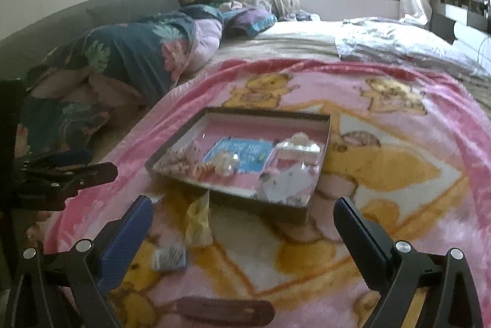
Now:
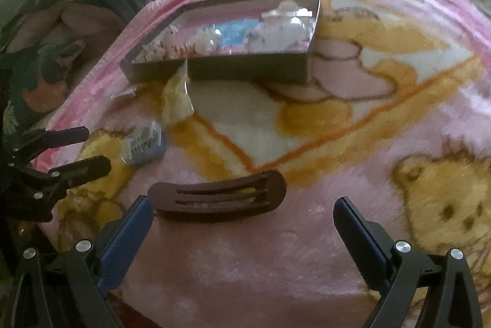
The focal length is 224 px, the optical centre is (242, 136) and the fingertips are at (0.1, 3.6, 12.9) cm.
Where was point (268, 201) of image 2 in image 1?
[261, 320]
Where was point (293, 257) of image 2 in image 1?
out of view
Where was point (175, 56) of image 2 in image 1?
[196, 174]
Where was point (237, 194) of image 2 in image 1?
[240, 311]
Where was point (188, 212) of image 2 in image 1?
[204, 318]
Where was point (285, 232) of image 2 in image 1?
out of view
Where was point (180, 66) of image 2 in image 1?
[202, 195]
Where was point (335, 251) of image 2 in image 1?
out of view
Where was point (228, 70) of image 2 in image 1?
[242, 204]
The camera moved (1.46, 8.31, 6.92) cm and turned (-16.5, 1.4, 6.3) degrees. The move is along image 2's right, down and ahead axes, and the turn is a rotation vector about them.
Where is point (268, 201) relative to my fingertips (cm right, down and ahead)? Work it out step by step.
Same point in image 1: (261, 320)
Lens distortion: too large to triangulate
Estimated depth ~ 14.6 cm
Right of the camera = (x - centre x) * depth / focal length = (268 - 242) * 14.6 / 224 = 1.7 cm
Down from the camera = (y - centre y) * depth / focal length = (201 - 136) * 14.6 / 224 = 4.2 cm
Offset = (right, down, depth) - fingertips = (1.7, 4.2, 14.6) - (0.1, 3.6, 12.9) = (1.6, 0.6, 1.7) cm
Would closing now pinch that exact spot? maybe
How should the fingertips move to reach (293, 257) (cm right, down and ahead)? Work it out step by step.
Same point in image 1: out of view, so can't triangulate
Estimated depth ~ 13.3 cm
Right of the camera ~ 3.4 cm
Down from the camera ~ 8.1 cm
Offset = (right, down, depth) - fingertips = (3.4, 8.1, 13.3) - (0.1, 3.6, 12.9) = (3.3, 4.5, 0.4) cm
Would closing now pinch that exact spot? no
